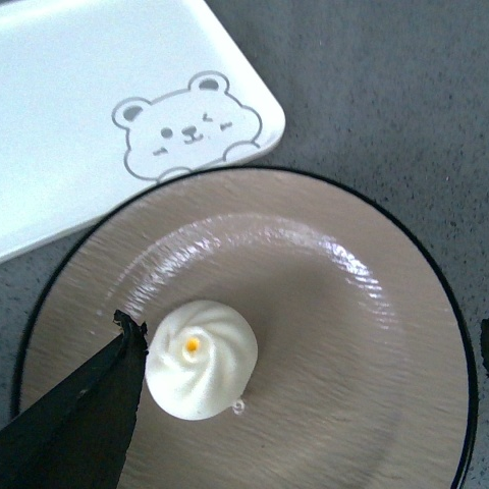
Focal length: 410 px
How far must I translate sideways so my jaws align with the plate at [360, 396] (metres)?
0.036 metres right to line up with the plate at [360, 396].
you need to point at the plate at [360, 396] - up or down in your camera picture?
Should be down.
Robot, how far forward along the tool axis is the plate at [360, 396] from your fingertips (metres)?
The plate at [360, 396] is 0.060 metres ahead.
